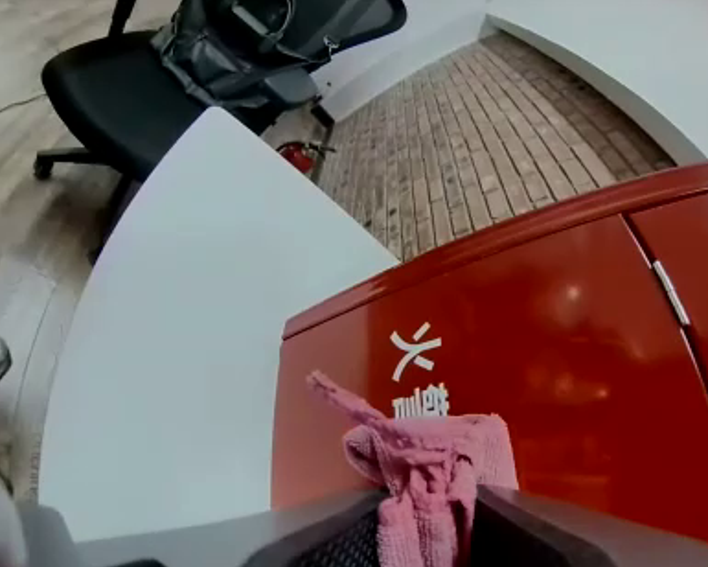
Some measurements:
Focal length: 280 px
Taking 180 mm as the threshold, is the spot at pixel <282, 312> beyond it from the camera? yes
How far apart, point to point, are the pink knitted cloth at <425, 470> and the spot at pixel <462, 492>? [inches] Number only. 0.6
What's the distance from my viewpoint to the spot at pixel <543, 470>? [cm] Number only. 8.2
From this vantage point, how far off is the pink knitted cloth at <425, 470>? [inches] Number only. 3.0
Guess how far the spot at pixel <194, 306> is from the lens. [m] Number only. 0.249
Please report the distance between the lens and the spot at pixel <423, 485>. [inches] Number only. 2.8
